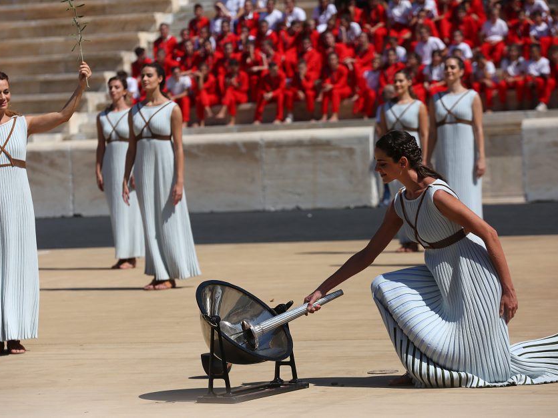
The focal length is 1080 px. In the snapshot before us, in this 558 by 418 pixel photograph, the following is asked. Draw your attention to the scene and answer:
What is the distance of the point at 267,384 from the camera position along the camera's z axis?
569 cm

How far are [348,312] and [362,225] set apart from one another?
7.60m

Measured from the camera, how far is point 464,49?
797 inches

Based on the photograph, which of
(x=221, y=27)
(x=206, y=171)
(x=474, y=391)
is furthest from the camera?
(x=221, y=27)

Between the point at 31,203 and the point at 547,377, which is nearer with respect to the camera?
the point at 547,377

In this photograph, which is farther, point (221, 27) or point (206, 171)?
point (221, 27)

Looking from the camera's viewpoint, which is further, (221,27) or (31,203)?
(221,27)

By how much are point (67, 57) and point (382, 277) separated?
19.6 m

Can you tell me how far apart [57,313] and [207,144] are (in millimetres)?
10662

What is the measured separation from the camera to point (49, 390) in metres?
5.93

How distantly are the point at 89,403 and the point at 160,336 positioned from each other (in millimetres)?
2166

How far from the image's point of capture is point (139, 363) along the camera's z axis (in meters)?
6.67

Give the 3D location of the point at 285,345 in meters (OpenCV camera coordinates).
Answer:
(0.03, 0.72, 5.73)

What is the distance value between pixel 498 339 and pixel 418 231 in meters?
0.70

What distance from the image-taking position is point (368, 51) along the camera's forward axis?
2114 centimetres

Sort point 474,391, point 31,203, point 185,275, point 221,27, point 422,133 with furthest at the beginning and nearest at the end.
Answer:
1. point 221,27
2. point 422,133
3. point 185,275
4. point 31,203
5. point 474,391

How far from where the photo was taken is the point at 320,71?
21.3 metres

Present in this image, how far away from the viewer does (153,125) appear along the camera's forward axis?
10180mm

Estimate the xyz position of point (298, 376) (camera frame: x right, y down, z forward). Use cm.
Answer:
(11, 94, 607)

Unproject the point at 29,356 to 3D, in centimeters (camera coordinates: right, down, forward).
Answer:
(-165, 98, 717)

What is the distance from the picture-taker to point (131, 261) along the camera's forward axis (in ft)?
41.4

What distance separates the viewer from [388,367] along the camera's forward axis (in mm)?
6168

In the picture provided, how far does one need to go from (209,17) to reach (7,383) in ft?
65.2
